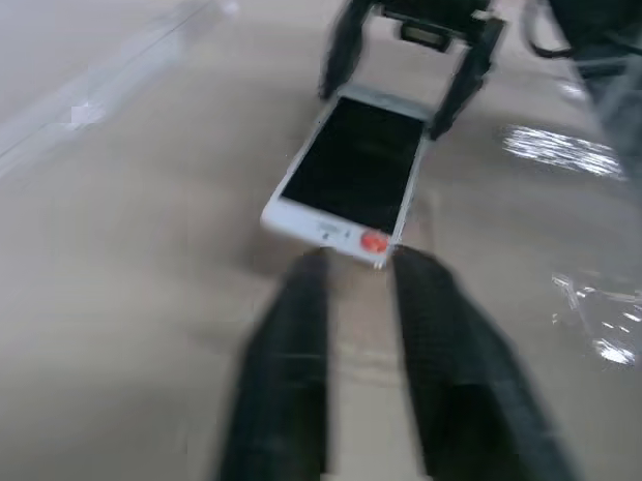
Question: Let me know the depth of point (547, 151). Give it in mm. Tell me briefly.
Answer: The distance from the camera to point (547, 151) is 286mm.

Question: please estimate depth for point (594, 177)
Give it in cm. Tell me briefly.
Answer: Measured from the camera, point (594, 177) is 27.1cm away.

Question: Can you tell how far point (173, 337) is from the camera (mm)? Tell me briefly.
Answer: Point (173, 337) is at a depth of 148mm.

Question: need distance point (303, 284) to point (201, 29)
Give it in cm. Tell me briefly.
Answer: The straight-line distance between point (303, 284) and point (201, 29) is 34.4cm.

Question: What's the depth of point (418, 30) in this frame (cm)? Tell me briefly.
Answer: The distance between the lens and point (418, 30) is 24.3cm.

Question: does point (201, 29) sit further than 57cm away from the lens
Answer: no

